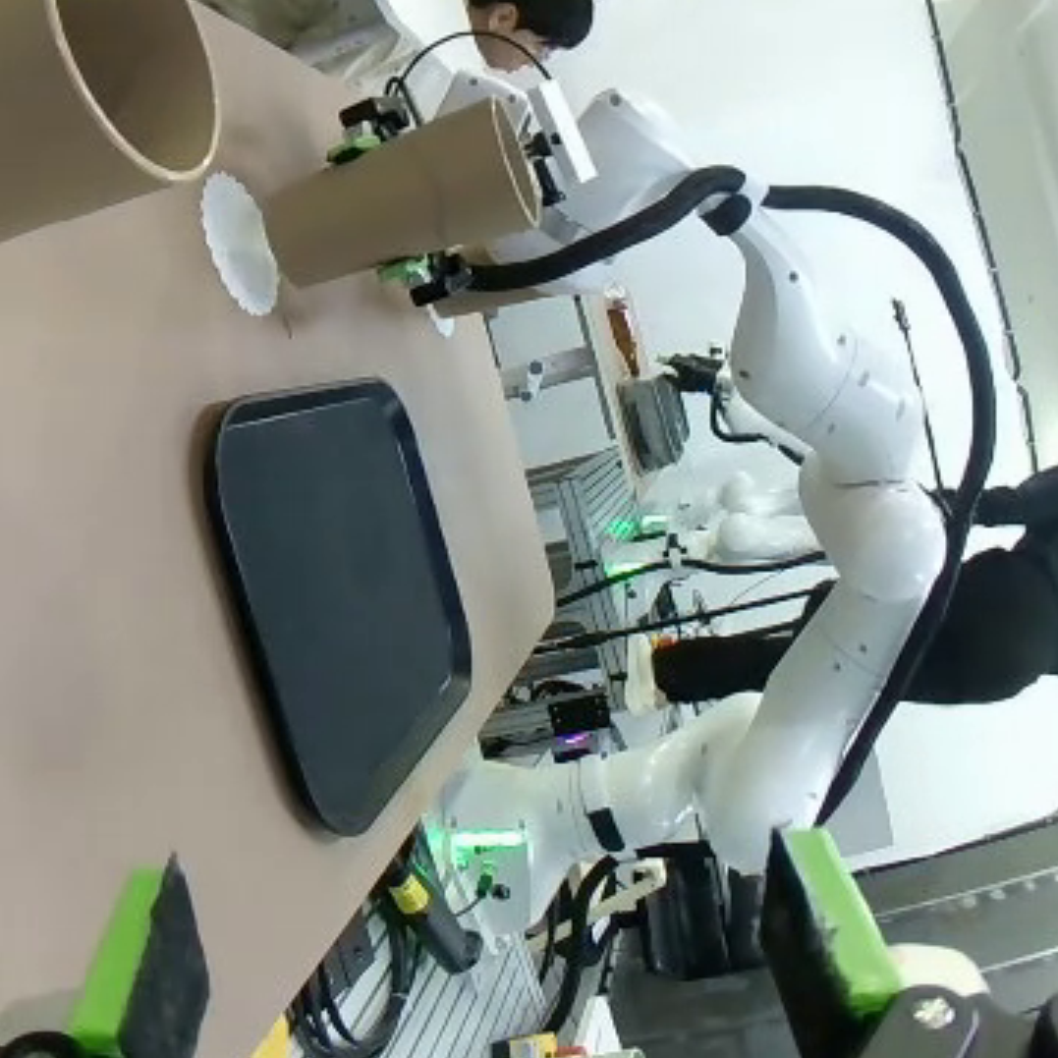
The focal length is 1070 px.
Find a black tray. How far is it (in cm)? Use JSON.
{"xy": [322, 511], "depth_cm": 69.3}
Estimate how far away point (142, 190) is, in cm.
26.3
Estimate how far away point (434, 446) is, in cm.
99.0
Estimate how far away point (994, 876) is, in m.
3.706
